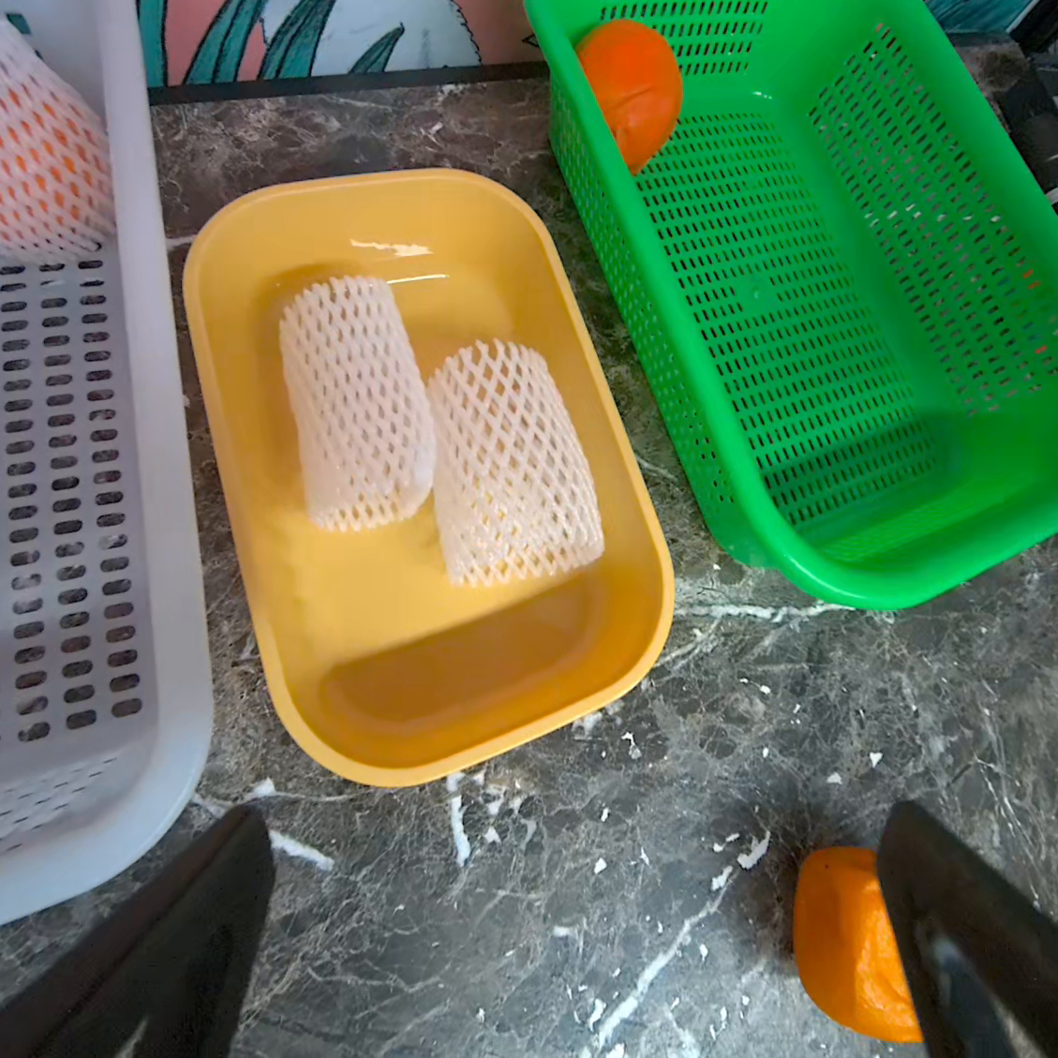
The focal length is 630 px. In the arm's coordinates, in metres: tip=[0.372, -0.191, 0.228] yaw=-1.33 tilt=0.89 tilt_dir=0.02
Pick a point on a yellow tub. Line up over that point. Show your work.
Yellow tub: at (418, 673)
Spot straight below the gripper: (445, 783)
Gap right in the image: about -0.016 m
Gap up in the image: about 0.044 m
Image right, in the arm's axes = (cos(yaw), sin(yaw)) = (cos(-1.33), sin(-1.33)) = (0.238, -0.971)
Image up, in the arm's axes = (-sin(yaw), cos(yaw)) = (0.971, 0.238)
Move = gap right * image right + gap up * image up = -0.016 * (0.238, -0.971) + 0.044 * (0.971, 0.238) = (0.039, 0.026) m
New position = tip + move = (0.372, -0.191) + (0.039, 0.026) = (0.411, -0.165) m
Distance to move = sqrt(0.039^2 + 0.026^2) = 0.047 m
Lined up to begin with (within 0.02 m)? 0.047 >= 0.02, so no
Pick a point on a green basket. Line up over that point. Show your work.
Green basket: at (893, 361)
Spot straight below the gripper: (445, 783)
Gap right in the image: about 0.282 m
Gap up in the image: about 0.241 m
Image right, in the arm's axes = (cos(yaw), sin(yaw)) = (cos(-1.33), sin(-1.33)) = (0.238, -0.971)
Image up, in the arm's axes = (-sin(yaw), cos(yaw)) = (0.971, 0.238)
Move = gap right * image right + gap up * image up = 0.282 * (0.238, -0.971) + 0.241 * (0.971, 0.238) = (0.301, -0.216) m
New position = tip + move = (0.372, -0.191) + (0.301, -0.216) = (0.673, -0.407) m
Distance to move = sqrt(0.301^2 + (-0.216)^2) = 0.370 m
Lined up to begin with (within 0.02 m)? 0.370 >= 0.02, so no
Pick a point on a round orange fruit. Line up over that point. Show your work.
Round orange fruit: at (624, 52)
Spot straight below the gripper: (445, 783)
Gap right in the image: about 0.066 m
Gap up in the image: about 0.348 m
Image right, in the arm's axes = (cos(yaw), sin(yaw)) = (cos(-1.33), sin(-1.33)) = (0.238, -0.971)
Image up, in the arm's axes = (-sin(yaw), cos(yaw)) = (0.971, 0.238)
Move = gap right * image right + gap up * image up = 0.066 * (0.238, -0.971) + 0.348 * (0.971, 0.238) = (0.354, 0.019) m
New position = tip + move = (0.372, -0.191) + (0.354, 0.019) = (0.726, -0.172) m
Distance to move = sqrt(0.354^2 + 0.019^2) = 0.355 m
Lined up to begin with (within 0.02 m)? 0.355 >= 0.02, so no
